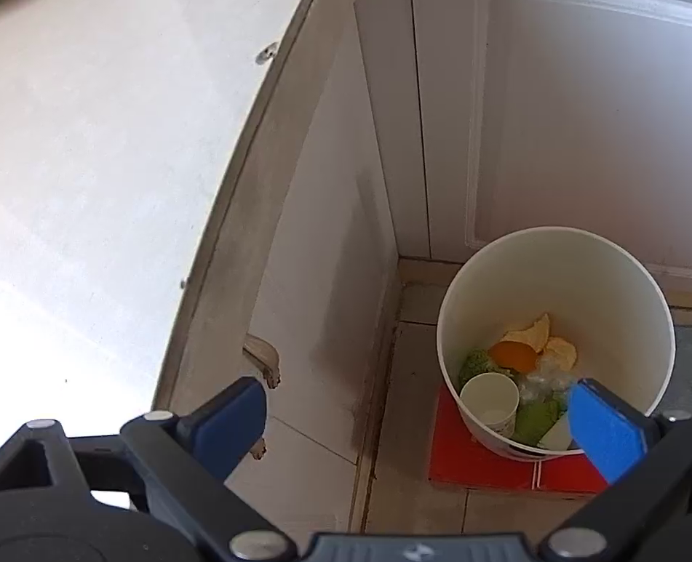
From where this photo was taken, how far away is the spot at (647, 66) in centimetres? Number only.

44.9

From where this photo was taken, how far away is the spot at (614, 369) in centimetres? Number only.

62.6

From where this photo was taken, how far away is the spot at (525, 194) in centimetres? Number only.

71.5

